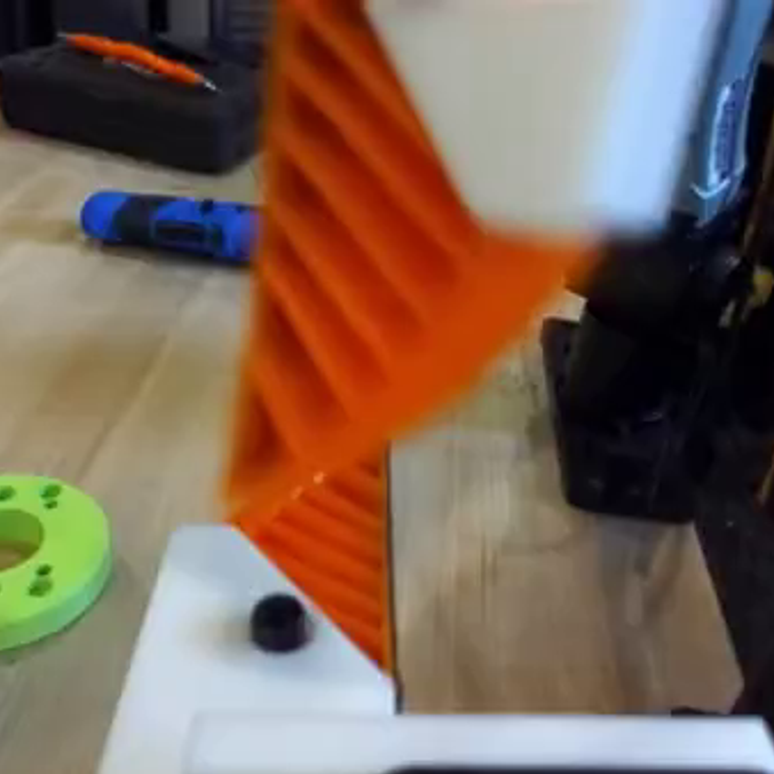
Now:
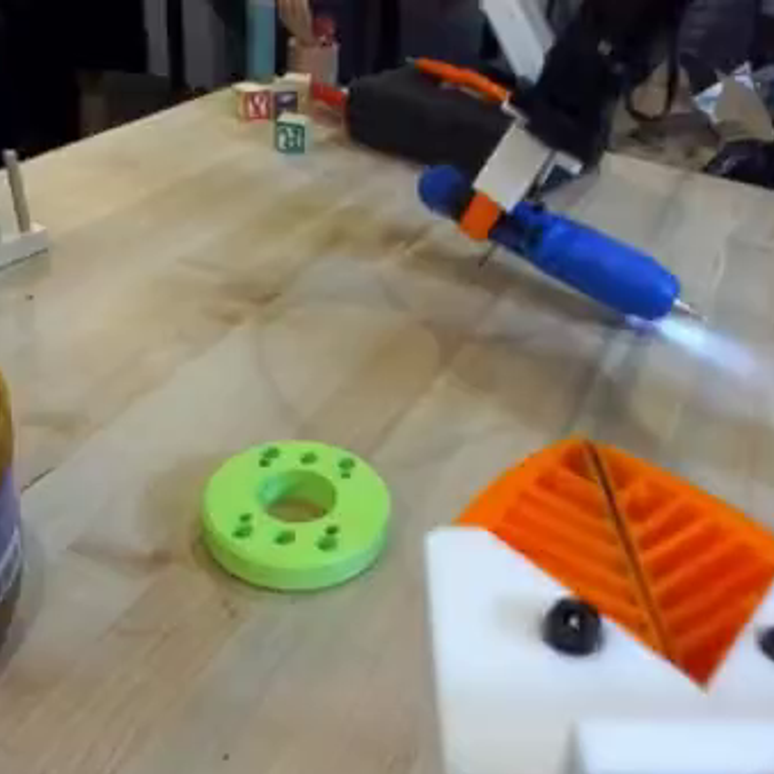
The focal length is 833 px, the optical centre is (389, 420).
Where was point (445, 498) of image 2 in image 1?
[171, 509]
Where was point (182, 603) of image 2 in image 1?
out of view
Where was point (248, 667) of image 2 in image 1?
out of view
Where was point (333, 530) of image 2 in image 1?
[45, 570]
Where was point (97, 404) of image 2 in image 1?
out of view
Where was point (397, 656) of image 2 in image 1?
hidden
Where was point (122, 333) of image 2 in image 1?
out of view
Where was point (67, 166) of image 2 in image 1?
out of view
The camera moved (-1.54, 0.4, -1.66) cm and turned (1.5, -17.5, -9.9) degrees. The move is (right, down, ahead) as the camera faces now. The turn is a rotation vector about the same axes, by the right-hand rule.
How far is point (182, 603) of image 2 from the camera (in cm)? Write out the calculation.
Same point in image 1: out of view, so can't triangulate
Depth by eye ~ 35.7 cm
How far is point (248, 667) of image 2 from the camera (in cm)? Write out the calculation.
Same point in image 1: out of view, so can't triangulate
Depth by eye ~ 33.4 cm
